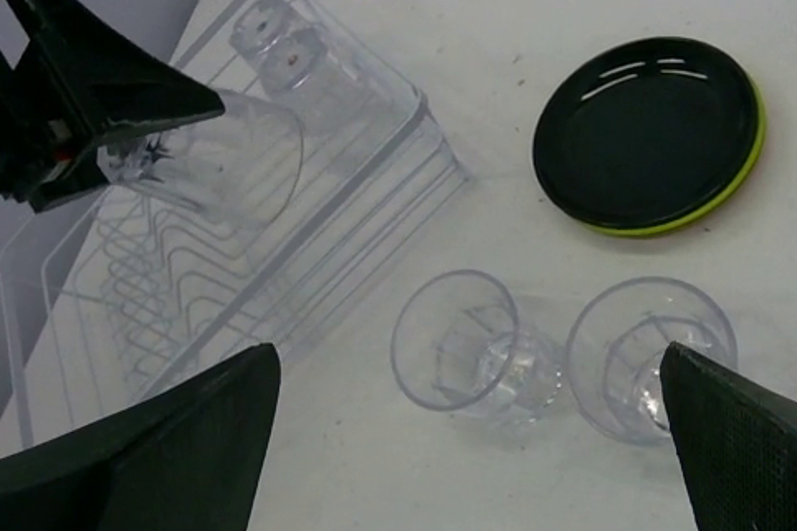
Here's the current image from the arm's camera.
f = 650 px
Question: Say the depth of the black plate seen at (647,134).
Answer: About 43.9 cm from the camera.

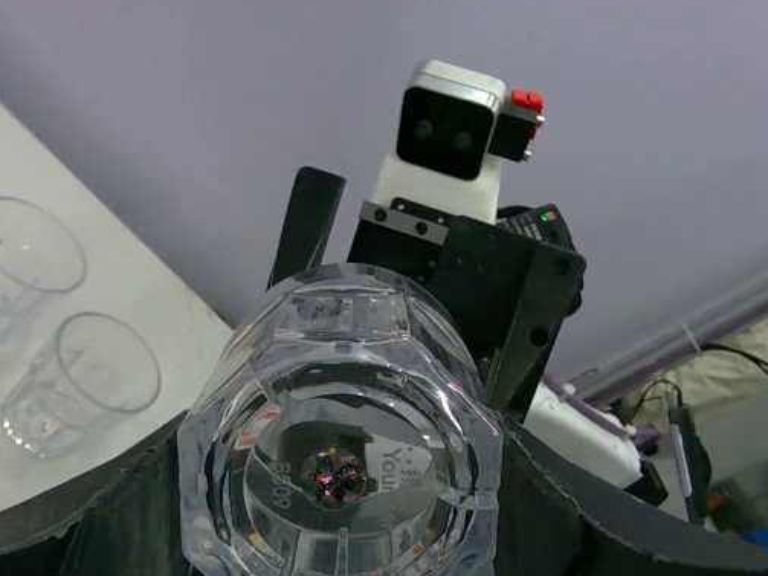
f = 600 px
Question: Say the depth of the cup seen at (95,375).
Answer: About 51.8 cm from the camera.

